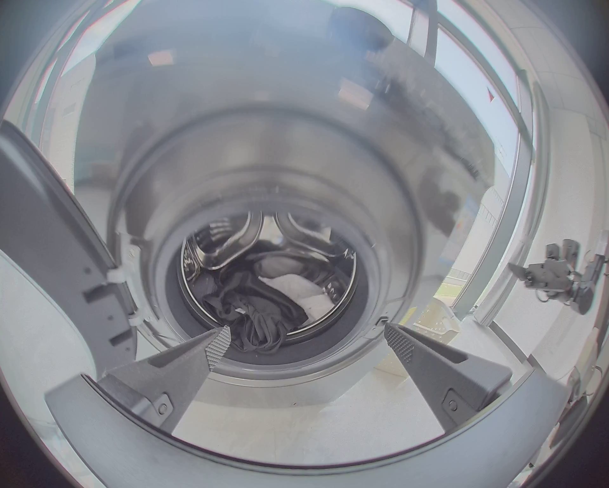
- From this vantage point, how far off is point 364,369?
- 33.9 centimetres
- camera to point 185,225 distance pls
- 14.4 centimetres
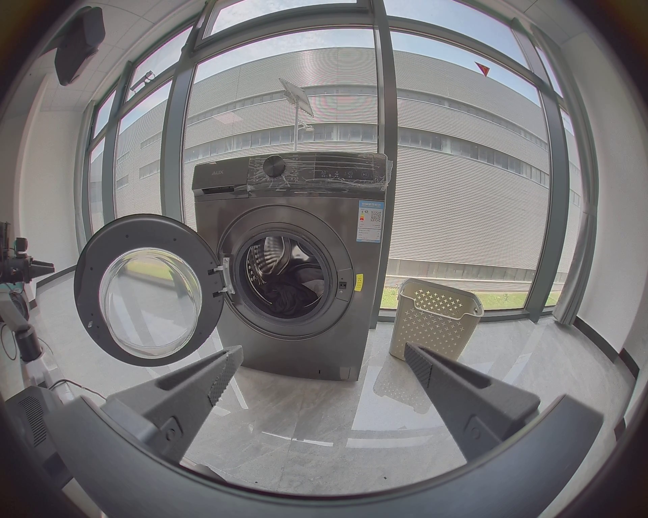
- From this vantage point, how far off is point 313,204?
- 45.9 centimetres
- camera to point 267,213 distance pls
- 48.1 centimetres
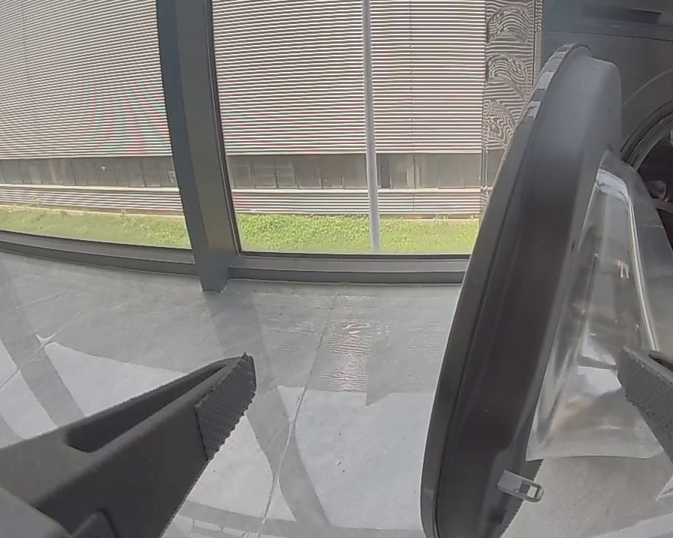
- From this vantage point, how far off is point 421,218?
- 117.6 centimetres
- camera to point 206,350 distance pls
- 106.5 centimetres
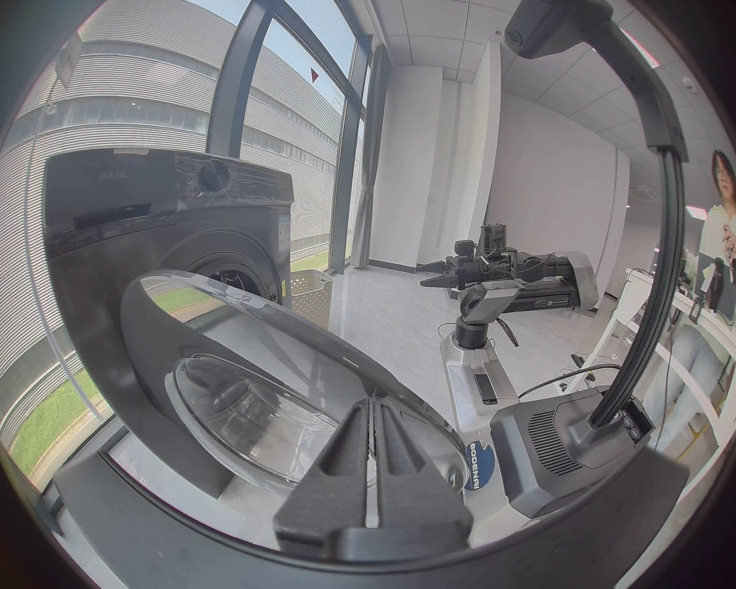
- From this vantage point, how far off is point 400,291?
- 209.6 centimetres
- camera to point 451,156 distance pls
- 210.1 centimetres
